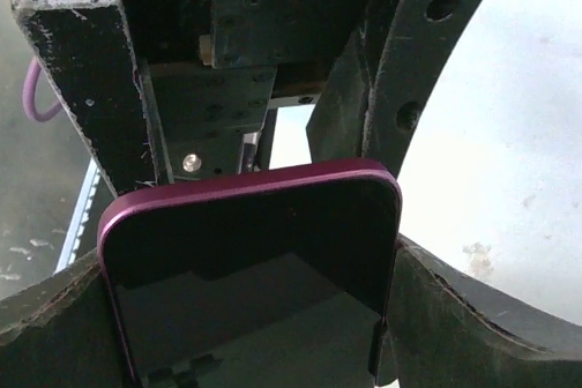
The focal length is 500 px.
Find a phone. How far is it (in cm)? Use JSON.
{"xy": [247, 255], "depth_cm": 11.3}
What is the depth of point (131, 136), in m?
0.124
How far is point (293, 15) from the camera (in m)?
0.125
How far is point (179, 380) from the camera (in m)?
0.126
